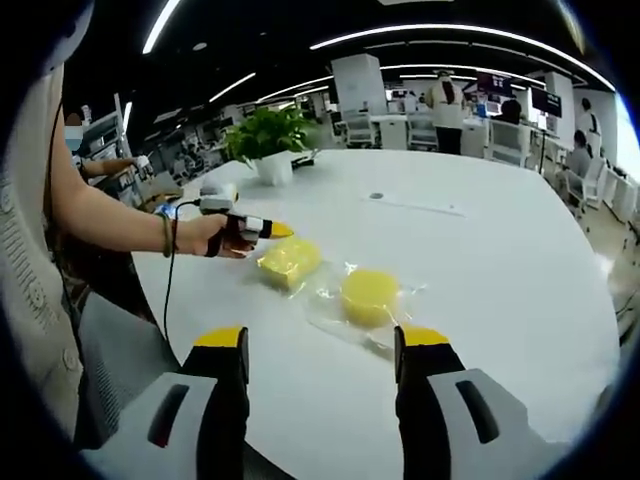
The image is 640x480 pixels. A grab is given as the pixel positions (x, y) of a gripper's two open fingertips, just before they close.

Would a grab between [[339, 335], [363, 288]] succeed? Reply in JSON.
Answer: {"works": false, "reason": "finger_hits_object"}

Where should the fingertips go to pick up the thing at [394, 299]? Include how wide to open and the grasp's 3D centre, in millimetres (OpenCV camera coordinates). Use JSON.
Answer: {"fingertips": [[339, 303], [401, 298]], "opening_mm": 90, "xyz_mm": [70, 92, 285]}

